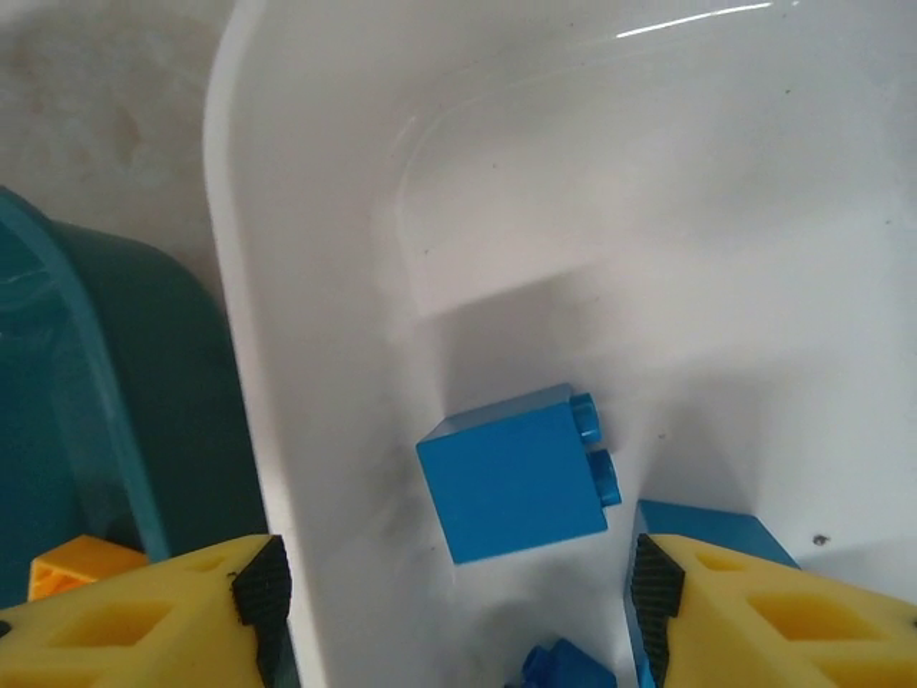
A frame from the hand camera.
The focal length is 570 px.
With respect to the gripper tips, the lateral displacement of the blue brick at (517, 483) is 1.3 centimeters right.
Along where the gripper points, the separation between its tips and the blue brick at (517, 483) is 3.7 centimeters.
